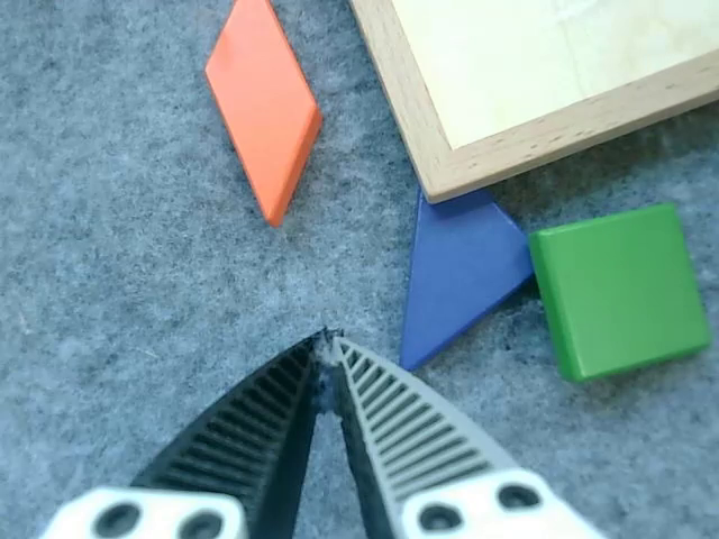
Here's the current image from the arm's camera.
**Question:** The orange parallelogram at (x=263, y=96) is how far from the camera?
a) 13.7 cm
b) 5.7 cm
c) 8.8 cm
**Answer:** a

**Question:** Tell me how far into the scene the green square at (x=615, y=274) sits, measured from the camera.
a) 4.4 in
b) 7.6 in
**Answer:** a

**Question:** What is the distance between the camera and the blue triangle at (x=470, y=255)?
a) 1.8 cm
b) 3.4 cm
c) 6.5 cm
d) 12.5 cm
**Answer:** d

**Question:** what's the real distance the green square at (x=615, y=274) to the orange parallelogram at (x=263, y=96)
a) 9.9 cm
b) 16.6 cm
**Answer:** a

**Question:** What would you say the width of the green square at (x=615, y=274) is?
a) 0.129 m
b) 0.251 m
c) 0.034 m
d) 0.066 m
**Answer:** c

